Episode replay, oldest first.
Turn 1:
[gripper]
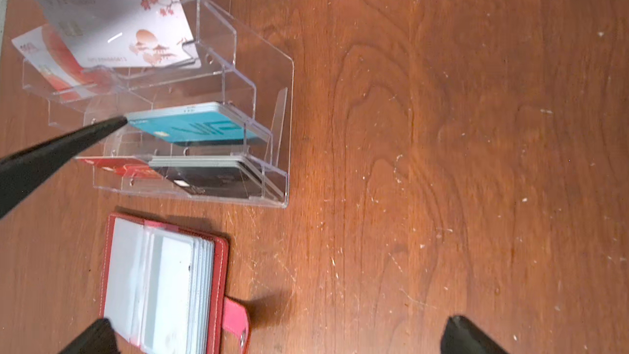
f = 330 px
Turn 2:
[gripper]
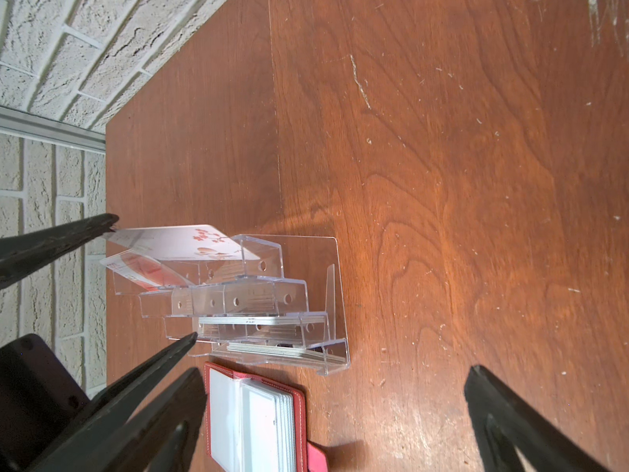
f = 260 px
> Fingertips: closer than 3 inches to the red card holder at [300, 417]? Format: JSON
{"answer": false}
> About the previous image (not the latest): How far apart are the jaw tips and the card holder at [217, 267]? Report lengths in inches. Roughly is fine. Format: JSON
{"answer_in": 7}
